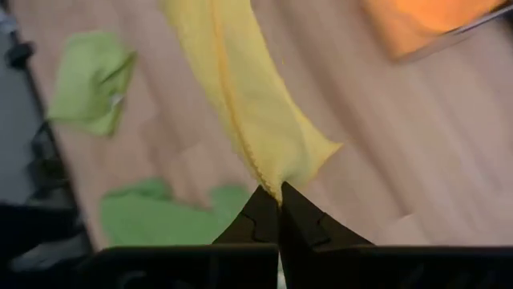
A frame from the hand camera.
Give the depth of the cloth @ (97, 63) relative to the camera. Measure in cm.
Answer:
44.0
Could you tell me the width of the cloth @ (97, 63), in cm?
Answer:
12.4
